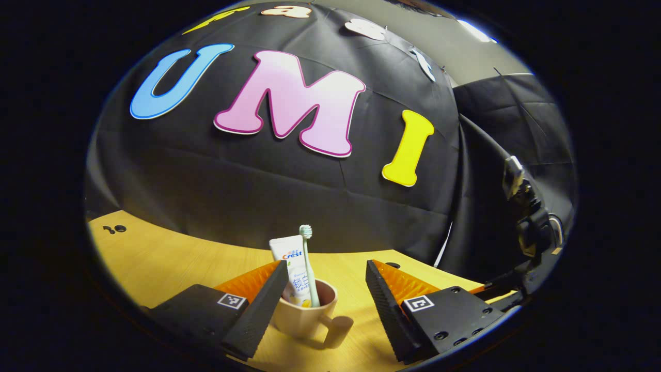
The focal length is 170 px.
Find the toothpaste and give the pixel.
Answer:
[288,258]

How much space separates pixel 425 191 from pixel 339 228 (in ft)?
1.333

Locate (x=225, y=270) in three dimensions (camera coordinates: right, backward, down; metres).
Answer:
(-0.214, -0.251, 0.188)

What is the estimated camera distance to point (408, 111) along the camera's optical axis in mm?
510

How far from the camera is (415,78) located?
0.507 metres

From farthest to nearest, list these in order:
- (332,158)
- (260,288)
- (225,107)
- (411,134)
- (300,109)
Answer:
(411,134), (332,158), (300,109), (225,107), (260,288)

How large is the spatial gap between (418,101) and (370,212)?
0.557 metres

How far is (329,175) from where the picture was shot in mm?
445

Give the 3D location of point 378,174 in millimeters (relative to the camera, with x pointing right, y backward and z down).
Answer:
(153, -509, -55)

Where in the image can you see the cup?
(301, 315)

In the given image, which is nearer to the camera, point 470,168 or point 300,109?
point 300,109

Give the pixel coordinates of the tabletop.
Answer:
[170, 264]

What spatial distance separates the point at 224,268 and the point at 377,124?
0.606 m

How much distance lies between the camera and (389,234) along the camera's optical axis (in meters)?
0.568

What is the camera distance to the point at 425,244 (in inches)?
26.69

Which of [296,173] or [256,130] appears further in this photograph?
[296,173]

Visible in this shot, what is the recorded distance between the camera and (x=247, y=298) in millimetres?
73

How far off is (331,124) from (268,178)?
23.2 cm

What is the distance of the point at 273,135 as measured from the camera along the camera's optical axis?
1.193 feet

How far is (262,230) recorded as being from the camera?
40.2cm
